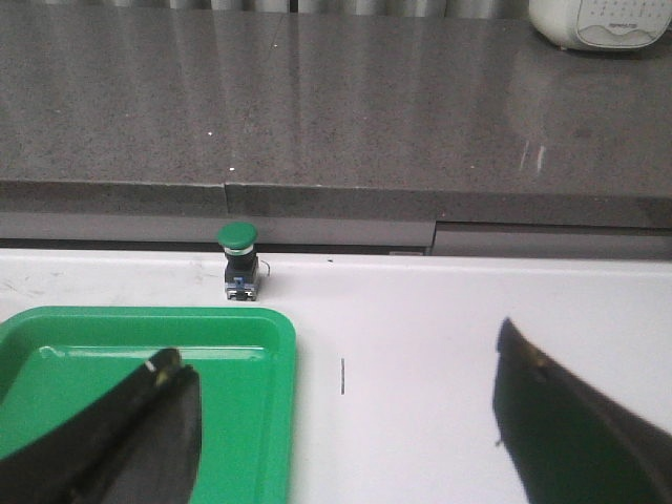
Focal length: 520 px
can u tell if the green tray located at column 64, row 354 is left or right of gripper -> left
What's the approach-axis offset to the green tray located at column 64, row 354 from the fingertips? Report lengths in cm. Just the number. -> 30.4
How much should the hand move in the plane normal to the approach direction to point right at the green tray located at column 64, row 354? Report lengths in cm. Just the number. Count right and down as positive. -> (-24.7, 19.1)
